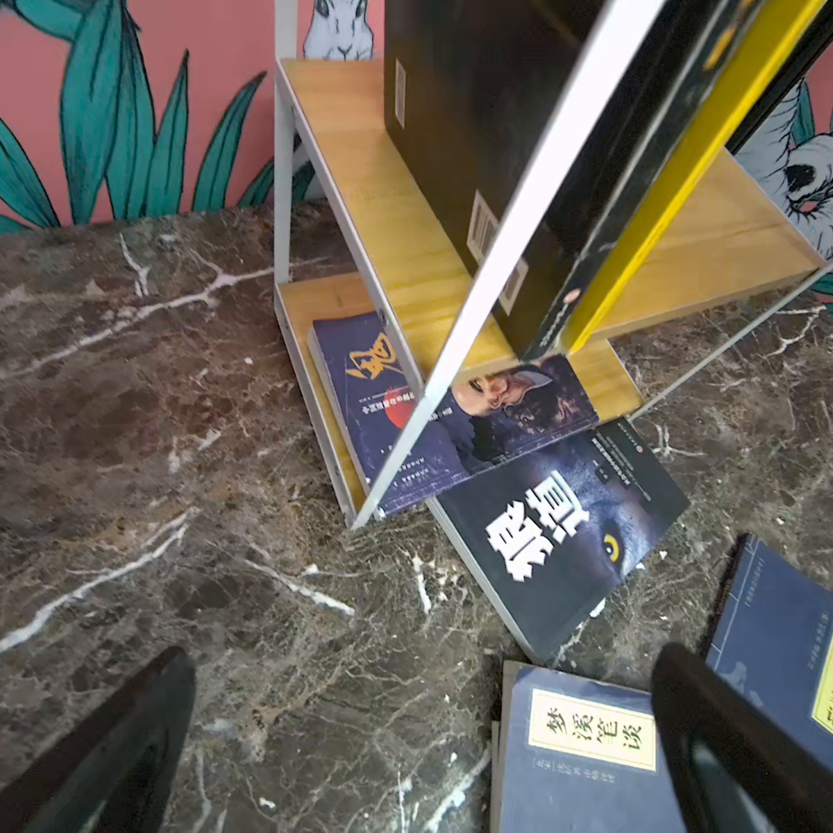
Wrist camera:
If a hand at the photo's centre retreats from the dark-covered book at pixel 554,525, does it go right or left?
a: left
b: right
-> a
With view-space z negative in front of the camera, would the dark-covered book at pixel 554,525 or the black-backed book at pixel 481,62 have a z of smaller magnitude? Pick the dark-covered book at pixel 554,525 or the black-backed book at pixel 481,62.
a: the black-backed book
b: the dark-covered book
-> a
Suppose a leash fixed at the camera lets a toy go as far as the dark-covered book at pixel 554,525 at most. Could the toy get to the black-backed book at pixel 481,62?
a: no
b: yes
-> b
